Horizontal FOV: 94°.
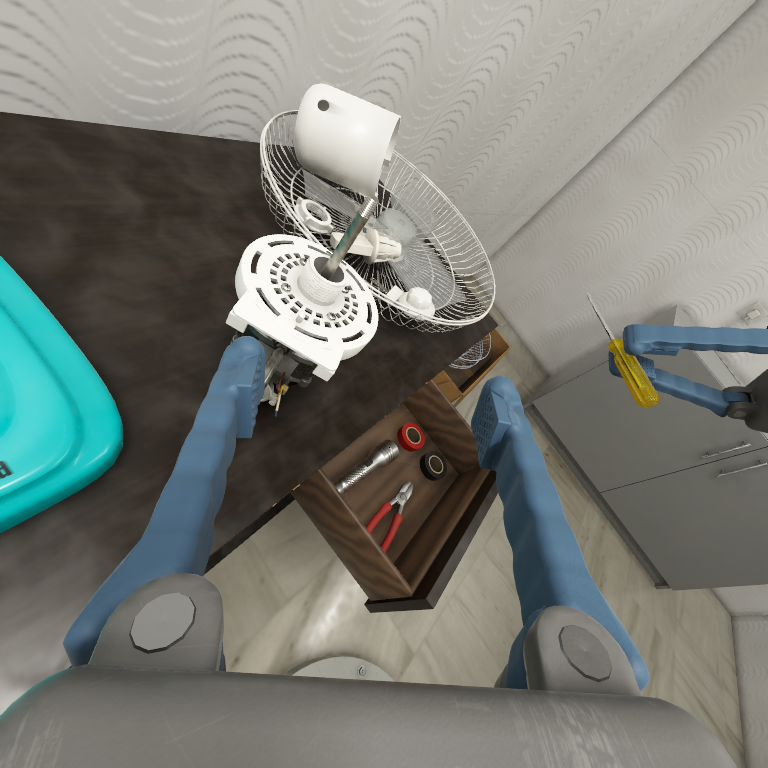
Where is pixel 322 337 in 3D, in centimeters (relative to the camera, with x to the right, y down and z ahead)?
(-4.3, -3.2, 24.6)

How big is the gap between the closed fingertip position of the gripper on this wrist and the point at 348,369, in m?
0.246

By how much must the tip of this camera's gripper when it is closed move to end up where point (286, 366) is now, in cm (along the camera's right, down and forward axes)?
(-7.1, -1.5, 10.1)

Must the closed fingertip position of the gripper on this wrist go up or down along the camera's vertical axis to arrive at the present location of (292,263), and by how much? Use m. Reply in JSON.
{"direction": "up", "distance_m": 0.091}

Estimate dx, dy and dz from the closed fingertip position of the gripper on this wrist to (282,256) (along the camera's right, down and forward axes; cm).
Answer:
(-7.1, -9.6, 8.7)

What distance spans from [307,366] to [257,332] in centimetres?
4.5

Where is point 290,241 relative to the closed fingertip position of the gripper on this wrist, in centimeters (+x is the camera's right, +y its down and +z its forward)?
(-6.9, -11.3, 10.2)

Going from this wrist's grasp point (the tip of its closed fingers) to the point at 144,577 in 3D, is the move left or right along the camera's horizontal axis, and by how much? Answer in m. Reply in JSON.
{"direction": "left", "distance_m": 0.041}

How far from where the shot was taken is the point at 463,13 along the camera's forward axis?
27.33 inches

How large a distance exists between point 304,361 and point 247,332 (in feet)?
0.154

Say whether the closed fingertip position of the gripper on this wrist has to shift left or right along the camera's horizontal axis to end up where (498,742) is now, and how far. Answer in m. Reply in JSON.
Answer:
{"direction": "right", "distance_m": 0.020}

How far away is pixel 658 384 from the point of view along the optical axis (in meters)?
0.349

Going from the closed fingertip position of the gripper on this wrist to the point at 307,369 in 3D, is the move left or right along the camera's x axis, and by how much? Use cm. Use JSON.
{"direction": "left", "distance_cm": 5.6}

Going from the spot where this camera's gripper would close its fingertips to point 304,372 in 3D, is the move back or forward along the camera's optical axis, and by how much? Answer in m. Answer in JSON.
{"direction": "forward", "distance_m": 0.109}

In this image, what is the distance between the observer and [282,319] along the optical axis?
0.763 ft

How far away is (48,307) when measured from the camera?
0.907 ft

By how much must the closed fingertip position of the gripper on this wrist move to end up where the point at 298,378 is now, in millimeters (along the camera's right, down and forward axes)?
(-66, -6, 115)

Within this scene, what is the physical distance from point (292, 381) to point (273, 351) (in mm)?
61

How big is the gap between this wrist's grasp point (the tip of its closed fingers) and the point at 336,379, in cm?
23.1

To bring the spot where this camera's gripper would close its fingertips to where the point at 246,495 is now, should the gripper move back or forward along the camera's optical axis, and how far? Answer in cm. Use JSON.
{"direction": "forward", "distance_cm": 11.3}
